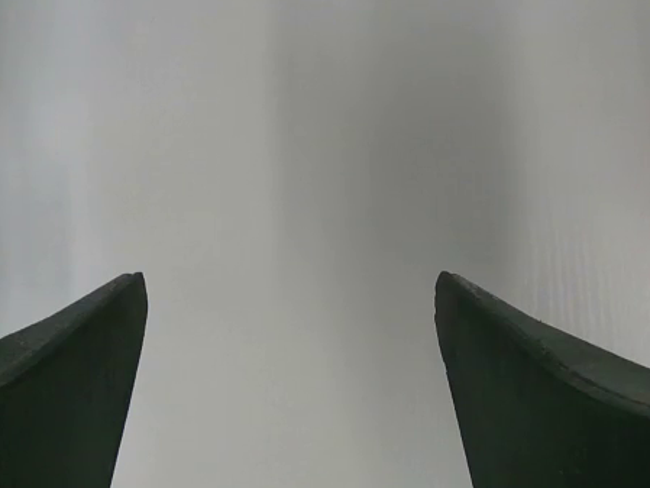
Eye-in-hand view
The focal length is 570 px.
From the lens, the surface at (175, 335) is about 17.2 inches away.
Looking at the surface at (103, 190) and the surface at (380, 461), what sits nearer the lens is the surface at (380, 461).
The camera is separated from the surface at (197, 44) by 16.3 inches.
